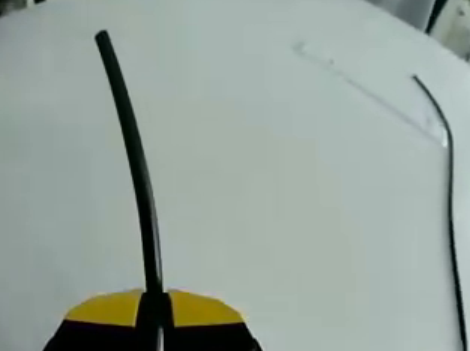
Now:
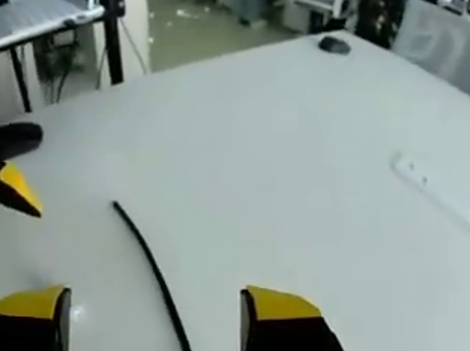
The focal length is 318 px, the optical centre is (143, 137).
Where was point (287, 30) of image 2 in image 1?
out of view
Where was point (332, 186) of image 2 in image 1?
[235, 60]
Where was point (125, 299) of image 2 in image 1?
[43, 150]
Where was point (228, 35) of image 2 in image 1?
out of view
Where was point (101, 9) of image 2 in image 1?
out of view
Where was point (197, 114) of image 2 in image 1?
[110, 17]
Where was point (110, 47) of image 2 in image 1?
out of view
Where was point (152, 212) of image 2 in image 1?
[67, 85]
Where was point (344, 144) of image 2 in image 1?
[249, 33]
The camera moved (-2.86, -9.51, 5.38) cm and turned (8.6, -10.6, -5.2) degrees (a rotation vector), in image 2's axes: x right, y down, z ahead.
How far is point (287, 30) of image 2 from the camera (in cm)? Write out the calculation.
Match in image 1: out of view, so can't triangulate
Depth ≈ 312.6 cm
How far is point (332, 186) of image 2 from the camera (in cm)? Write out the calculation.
Match in image 1: (235, 60)
Lens distortion: too large to triangulate
Depth ≈ 35.9 cm
